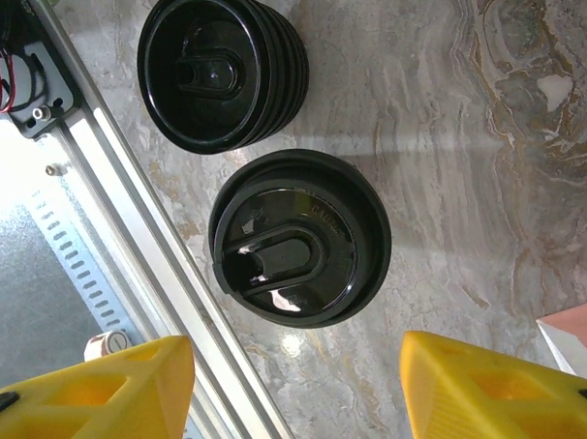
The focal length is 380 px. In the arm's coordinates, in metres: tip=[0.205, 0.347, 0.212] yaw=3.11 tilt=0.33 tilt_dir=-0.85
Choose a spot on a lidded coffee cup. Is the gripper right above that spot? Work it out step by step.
Lidded coffee cup: pixel (299, 238)
Where the gripper would land: (334, 254)
Gap right in the image ≈ -0.015 m
Gap up in the image ≈ 0.007 m
Image right, in the arm's axes = (cos(yaw), sin(yaw)) = (cos(3.11), sin(3.11)) = (-1.000, 0.032)
Image up, in the arm's axes = (-sin(yaw), cos(yaw)) = (-0.032, -1.000)
Move = gap right × image right + gap up × image up = -0.015 × (-1.000, 0.032) + 0.007 × (-0.032, -1.000) = (0.015, -0.007) m
Goal = tip + move = (0.205, 0.347) + (0.015, -0.007) = (0.220, 0.340) m
Length of the move = √(0.015² + (-0.007)²) = 0.017 m
Lined up (within 0.02 m)? 0.017 < 0.02, so yes
